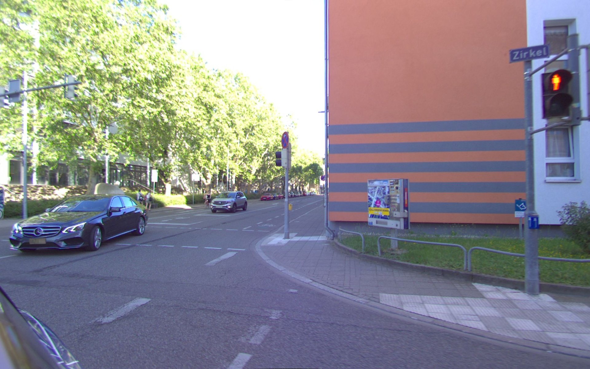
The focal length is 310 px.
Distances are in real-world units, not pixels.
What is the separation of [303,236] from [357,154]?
11.9 feet

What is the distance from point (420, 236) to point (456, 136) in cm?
291

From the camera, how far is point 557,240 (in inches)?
286

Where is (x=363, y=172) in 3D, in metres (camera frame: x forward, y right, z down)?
(8.98, 2.14, -0.30)

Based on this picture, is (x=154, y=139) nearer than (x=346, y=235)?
No

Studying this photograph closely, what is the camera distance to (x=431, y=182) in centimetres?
867

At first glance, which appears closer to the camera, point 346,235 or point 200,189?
point 346,235

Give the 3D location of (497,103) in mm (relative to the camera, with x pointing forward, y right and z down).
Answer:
(8430, 5678, -2131)

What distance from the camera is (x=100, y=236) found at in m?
8.31

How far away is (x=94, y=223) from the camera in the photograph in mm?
8304

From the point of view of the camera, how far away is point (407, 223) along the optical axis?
6202 mm

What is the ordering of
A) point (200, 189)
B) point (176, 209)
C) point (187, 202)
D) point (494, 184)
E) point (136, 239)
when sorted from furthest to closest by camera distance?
point (200, 189) > point (187, 202) > point (176, 209) > point (136, 239) > point (494, 184)

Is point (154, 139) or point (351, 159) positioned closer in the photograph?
point (351, 159)

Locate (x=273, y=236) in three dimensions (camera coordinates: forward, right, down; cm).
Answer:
(1130, -61, 191)

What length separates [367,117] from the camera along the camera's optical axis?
9.03 metres

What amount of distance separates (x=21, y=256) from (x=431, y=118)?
36.5 feet

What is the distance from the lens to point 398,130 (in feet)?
29.1

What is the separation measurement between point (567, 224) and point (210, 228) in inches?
493

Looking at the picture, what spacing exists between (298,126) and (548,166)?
50536 millimetres

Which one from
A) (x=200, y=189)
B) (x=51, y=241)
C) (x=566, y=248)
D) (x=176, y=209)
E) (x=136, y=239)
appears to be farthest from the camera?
(x=200, y=189)

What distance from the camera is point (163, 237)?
10.8m

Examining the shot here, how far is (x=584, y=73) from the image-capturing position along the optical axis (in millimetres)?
3526

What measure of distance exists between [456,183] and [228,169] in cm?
4179
